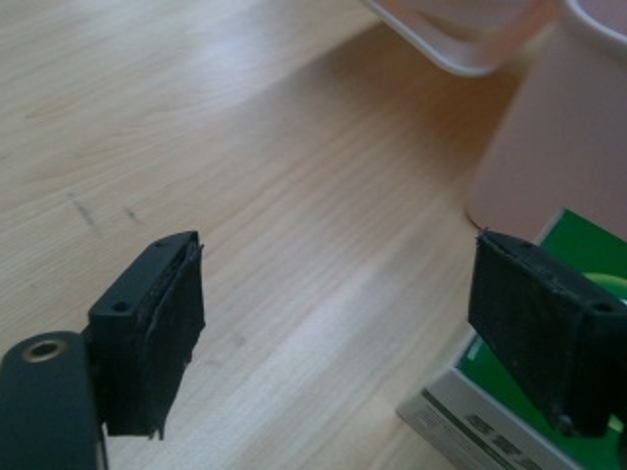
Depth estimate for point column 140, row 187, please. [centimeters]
Its depth is about 25.6 centimeters.
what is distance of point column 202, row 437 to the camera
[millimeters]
Maybe 186 millimeters.
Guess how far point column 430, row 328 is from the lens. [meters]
It's about 0.222 meters away.
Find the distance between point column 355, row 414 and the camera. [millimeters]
Somewhere near 196 millimeters.
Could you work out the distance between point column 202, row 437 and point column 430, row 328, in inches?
It's about 4.8 inches.
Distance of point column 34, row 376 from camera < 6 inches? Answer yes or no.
Yes
